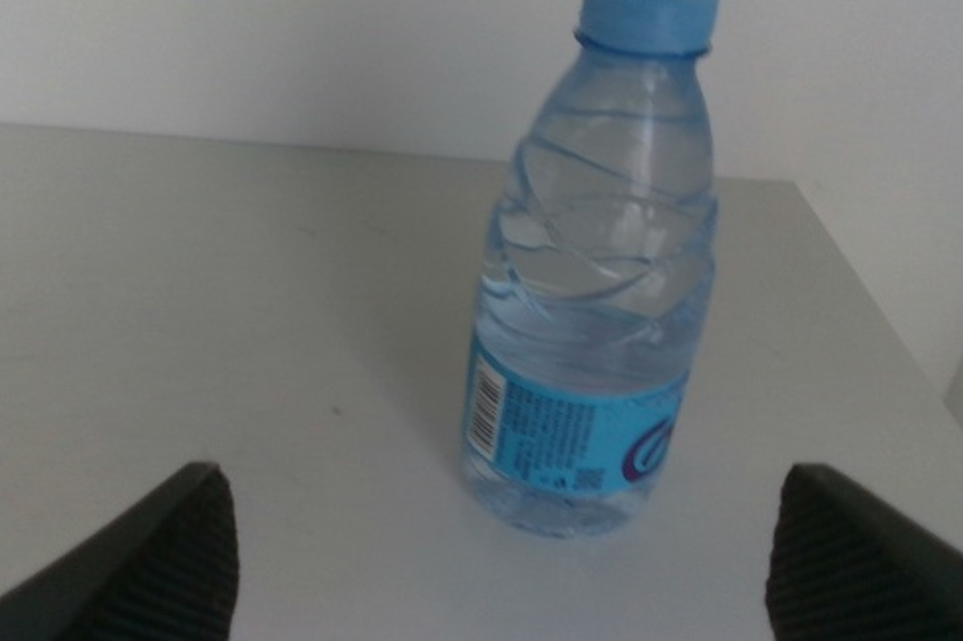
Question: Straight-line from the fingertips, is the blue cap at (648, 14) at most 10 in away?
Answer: yes

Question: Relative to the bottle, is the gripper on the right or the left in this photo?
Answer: left

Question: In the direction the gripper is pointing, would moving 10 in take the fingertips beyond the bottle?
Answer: yes

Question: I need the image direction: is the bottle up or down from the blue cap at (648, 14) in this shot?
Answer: down

